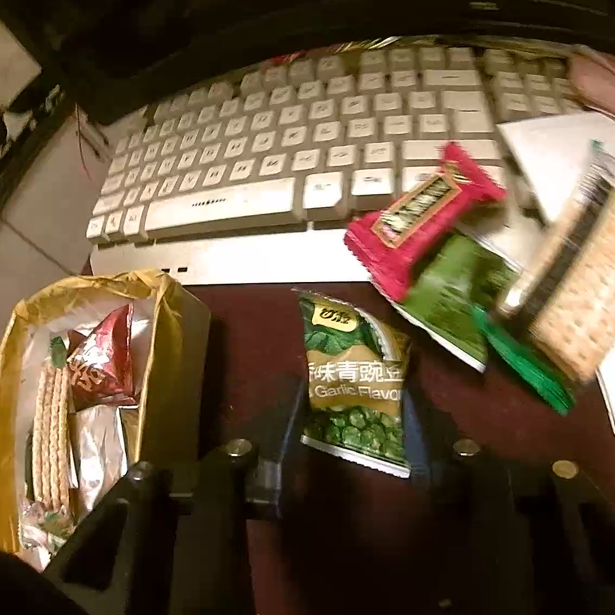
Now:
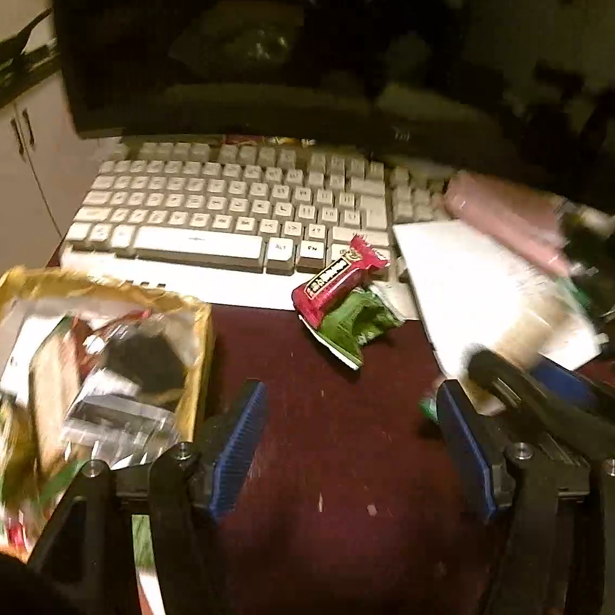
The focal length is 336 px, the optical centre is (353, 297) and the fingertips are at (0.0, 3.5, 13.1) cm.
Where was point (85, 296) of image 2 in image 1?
[79, 307]
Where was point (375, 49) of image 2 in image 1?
out of view
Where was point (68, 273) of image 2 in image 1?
[54, 288]
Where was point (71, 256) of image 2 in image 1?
[97, 255]
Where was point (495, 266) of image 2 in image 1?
out of view
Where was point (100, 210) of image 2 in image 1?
[115, 196]
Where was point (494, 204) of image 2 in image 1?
out of view
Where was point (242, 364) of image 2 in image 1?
[263, 360]
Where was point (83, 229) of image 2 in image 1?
[99, 223]
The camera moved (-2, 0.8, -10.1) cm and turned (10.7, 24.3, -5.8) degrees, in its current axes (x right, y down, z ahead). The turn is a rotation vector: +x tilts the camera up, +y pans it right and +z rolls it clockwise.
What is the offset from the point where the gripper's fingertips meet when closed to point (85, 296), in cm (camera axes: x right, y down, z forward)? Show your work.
Same point in image 1: (79, 307)
Lens distortion: large, but it mostly cancels out here
Corrected for the turn = (79, 307) rotated by (-10.7, -24.3, 5.8) degrees = (-338, 343)
Disparity in x = -338 - 85 = -423 px
Pixels from centre = -338 - 353 = -691 px
Depth = (focal length × move right - pixels from centre × move ahead) / disparity = (336 × (-2) - (-691) × (-10.1)) / (-423) = (-672 - 6979.1) / (-423) = -7651.1 / (-423) = 18.1 cm
Right of the camera ≈ -18.8 cm
Down from the camera ≈ 0.0 cm
Offset = (right, down, depth) - fingertips = (-18.8, 0.0, 18.1) - (0.0, 3.5, 13.1) = (-18.8, -3.5, 5.0) cm
Would closing now pinch that exact spot? no
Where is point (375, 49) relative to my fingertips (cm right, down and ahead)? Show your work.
Same point in image 1: out of view, so can't triangulate
Estimated depth ≈ 21.7 cm
Right of the camera ≈ 1.8 cm
Down from the camera ≈ -20.1 cm
Offset = (right, down, depth) - fingertips = (1.8, -20.1, 21.7) - (0.0, 3.5, 13.1) = (1.8, -23.6, 8.6) cm
Would closing now pinch that exact spot? no
